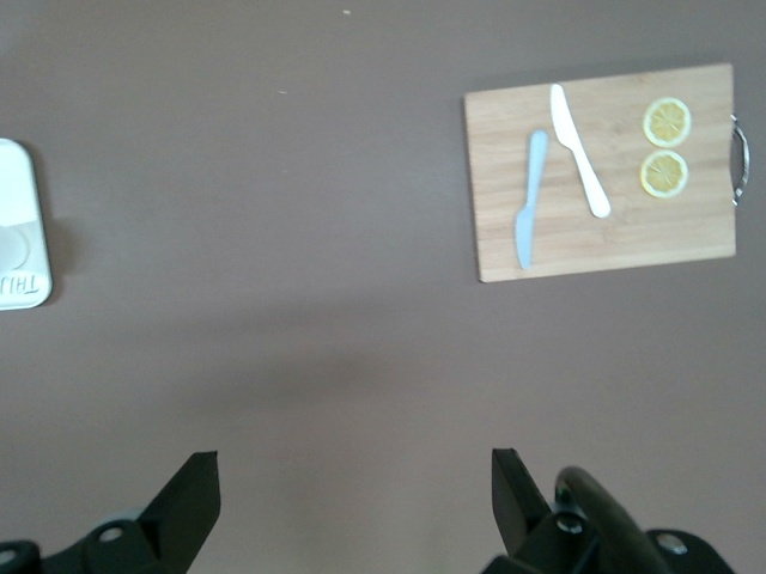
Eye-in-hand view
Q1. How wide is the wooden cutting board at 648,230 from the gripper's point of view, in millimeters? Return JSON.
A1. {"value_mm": 326}

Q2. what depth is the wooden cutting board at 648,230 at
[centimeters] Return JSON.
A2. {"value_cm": 59}

